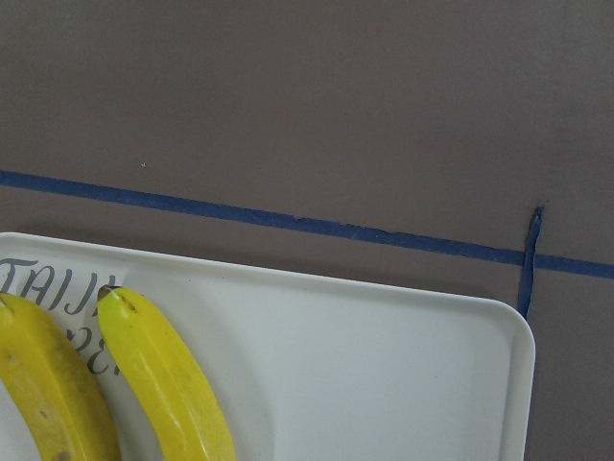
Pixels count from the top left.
### Please report the distance between the lens and the spot at pixel (195, 15). A rough figure will do.
about 31 centimetres

### Find the depth of the spot at pixel (280, 209). A rough figure will do.
about 31 centimetres

### Given 19 centimetres, is the spot at pixel (122, 84) nearer the camera than that?
no

### Estimate the distance that separates the spot at pixel (195, 15) and the spot at pixel (586, 307). A rough figure will do.
about 34 centimetres

